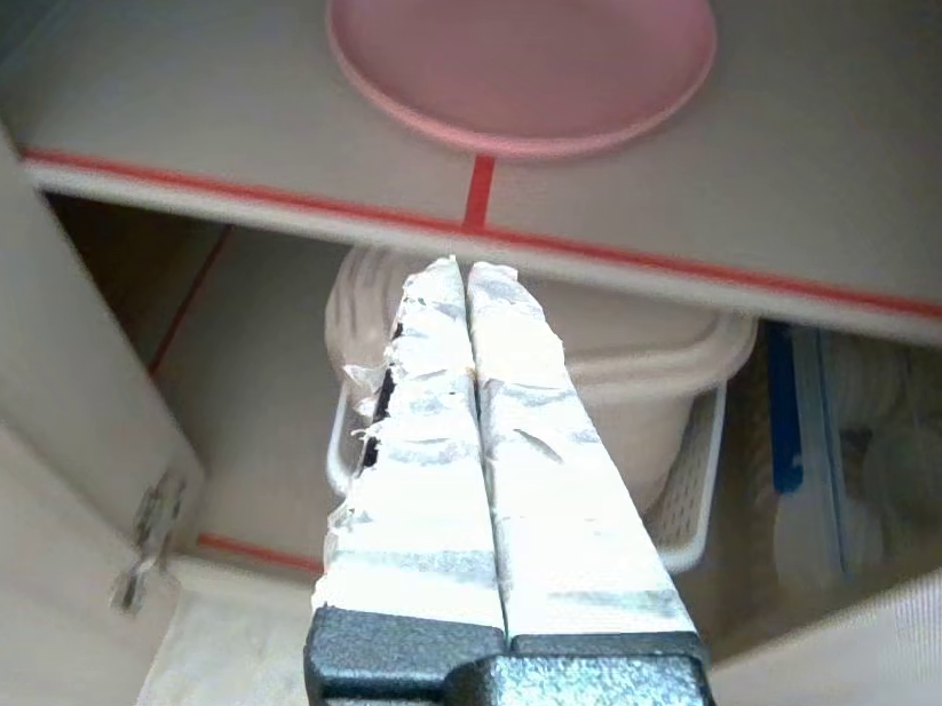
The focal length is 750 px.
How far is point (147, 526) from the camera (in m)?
0.576
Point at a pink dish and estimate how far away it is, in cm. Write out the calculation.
Position in the image: (520, 23)
Edges: (329, 36), (714, 36)
Size in the image = 714 − 329 = 385 px
True size ≈ 19.6 cm
Distance = focal length × true size ÷ size in the image = 750 × 19.6 ÷ 385 = 38.2 cm
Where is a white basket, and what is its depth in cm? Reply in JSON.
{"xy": [678, 517], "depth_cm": 50.3}
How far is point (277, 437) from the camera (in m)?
0.739
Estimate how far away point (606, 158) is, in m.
0.365
